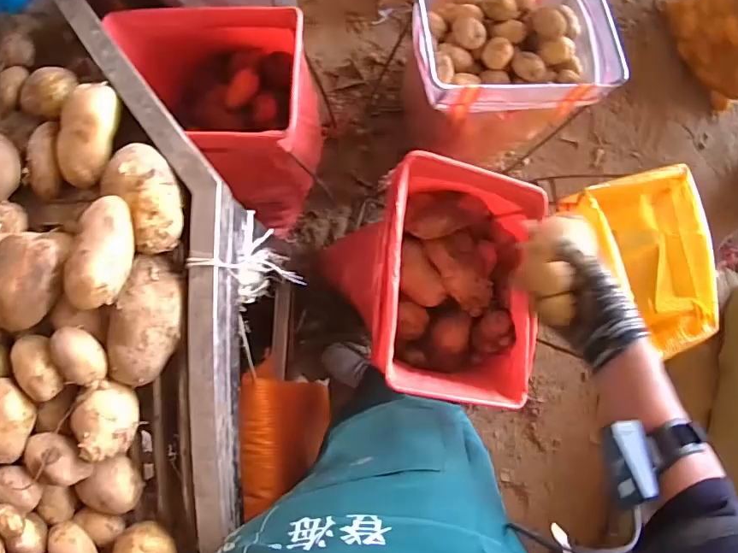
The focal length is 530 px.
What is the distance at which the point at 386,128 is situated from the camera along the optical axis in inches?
48.09

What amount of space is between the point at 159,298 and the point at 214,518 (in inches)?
8.17

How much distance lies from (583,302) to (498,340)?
0.292m

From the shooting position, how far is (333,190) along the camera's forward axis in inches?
49.34

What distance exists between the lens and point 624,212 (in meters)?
1.101

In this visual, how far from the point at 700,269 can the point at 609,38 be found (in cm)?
37.4

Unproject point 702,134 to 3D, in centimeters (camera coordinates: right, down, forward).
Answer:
(98.5, -41.8, 128.2)

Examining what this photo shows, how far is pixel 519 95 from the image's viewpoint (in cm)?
69.5

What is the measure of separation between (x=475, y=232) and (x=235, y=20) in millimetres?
465

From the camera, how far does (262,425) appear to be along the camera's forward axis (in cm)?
71.3

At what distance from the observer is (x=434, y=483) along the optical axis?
0.389 metres

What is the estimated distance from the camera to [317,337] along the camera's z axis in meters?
1.220

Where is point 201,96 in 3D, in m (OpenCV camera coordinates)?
(-0.319, -0.341, 0.922)

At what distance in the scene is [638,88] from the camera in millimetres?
1292

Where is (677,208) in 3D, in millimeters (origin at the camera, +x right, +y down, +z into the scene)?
(481, -105, 714)

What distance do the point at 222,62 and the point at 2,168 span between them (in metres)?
0.580

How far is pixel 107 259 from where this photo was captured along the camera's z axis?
1.299 ft
